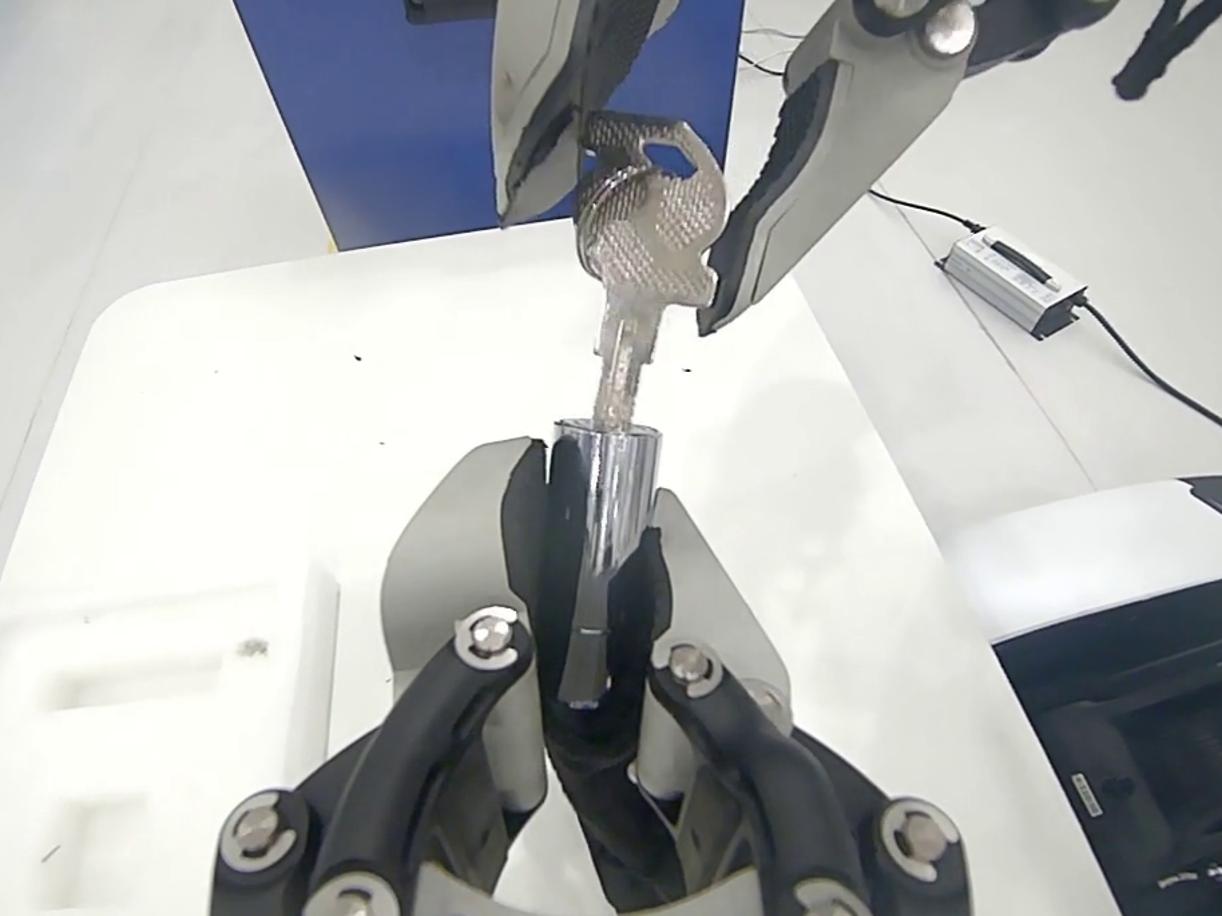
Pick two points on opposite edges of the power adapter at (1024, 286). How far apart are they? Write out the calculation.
Real size ≈ 28.9 cm
Edge pixels: (960, 240), (1074, 321)
Size in the image = √((1074 - 960)² + (321 - 240)²) = 140 px
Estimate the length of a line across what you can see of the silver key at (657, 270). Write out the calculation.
Real size ≈ 2.0 cm
Edge pixels: (588, 270), (711, 270)
Size in the image = 711 - 588 = 123 px
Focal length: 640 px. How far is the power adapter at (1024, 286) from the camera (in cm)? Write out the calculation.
Depth = focal length × real size / size in the image = 640 × 28.9 / 140 = 132.1 cm
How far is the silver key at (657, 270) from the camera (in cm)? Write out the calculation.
Depth = focal length × real size / size in the image = 640 × 2.0 / 123 = 10.4 cm
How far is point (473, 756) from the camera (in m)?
0.078
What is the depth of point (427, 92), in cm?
54.3
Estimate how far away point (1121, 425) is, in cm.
117.0
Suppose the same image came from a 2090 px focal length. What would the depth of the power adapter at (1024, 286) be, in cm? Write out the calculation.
Depth = focal length × real size / size in the image = 2090 × 28.9 / 140 = 431.4 cm
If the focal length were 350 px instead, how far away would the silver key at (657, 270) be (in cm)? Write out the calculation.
Depth = focal length × real size / size in the image = 350 × 2.0 / 123 = 5.7 cm
